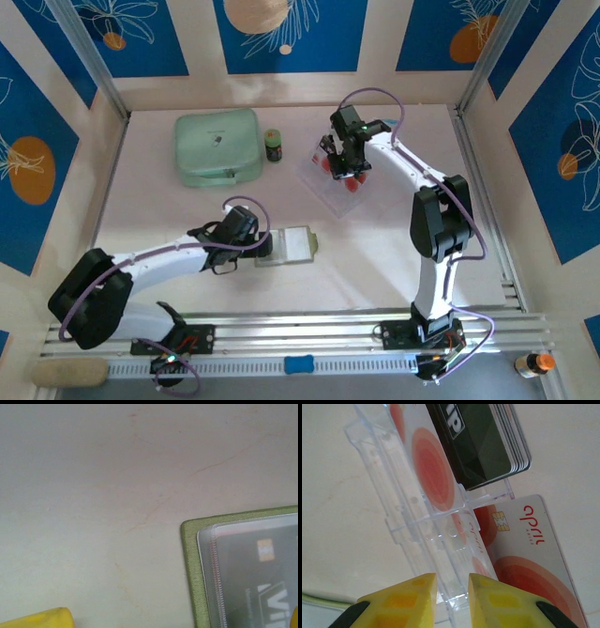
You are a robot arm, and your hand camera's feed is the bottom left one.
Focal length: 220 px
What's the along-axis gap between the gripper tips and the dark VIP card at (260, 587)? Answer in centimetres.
2.0 cm
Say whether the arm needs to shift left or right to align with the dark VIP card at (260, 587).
right
